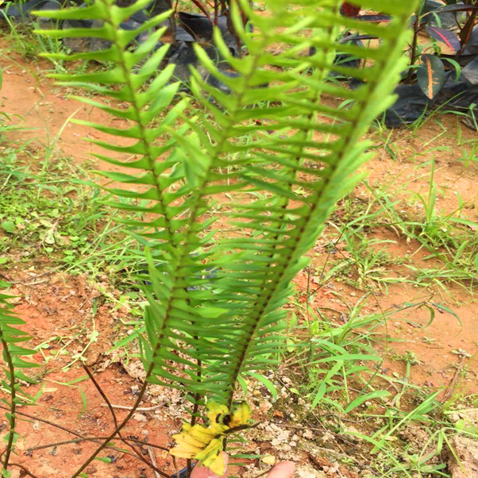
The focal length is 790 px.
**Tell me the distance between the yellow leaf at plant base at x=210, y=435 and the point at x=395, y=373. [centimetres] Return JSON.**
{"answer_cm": 43.1}

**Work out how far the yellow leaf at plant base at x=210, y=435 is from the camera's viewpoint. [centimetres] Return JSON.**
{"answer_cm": 48.8}

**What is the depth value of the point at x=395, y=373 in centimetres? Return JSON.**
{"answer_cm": 86.3}

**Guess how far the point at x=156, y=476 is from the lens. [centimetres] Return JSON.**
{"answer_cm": 71.4}

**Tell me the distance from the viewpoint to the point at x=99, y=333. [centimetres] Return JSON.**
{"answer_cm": 85.9}

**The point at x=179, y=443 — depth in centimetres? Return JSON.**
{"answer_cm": 48.8}

